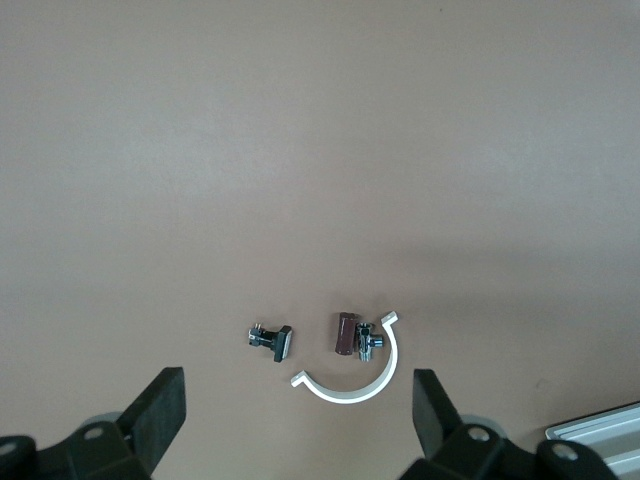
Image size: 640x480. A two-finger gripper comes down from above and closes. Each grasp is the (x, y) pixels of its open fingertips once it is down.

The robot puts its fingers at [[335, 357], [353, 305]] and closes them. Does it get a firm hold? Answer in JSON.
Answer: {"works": true}

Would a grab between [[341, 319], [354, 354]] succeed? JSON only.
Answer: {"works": false, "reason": "finger_hits_object"}

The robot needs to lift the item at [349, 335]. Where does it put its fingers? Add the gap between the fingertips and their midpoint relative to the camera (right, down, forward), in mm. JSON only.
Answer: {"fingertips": [[353, 309], [360, 361]], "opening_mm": 87, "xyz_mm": [54, 145, 614]}

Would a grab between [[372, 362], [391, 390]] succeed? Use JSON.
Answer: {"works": true}

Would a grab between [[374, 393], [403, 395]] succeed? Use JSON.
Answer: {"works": false, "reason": "finger_hits_object"}

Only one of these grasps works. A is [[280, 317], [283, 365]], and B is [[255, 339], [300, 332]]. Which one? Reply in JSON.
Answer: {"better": "A", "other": "finger_hits_object"}

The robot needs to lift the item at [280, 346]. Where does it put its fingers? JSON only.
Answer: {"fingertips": [[246, 339], [295, 342]]}

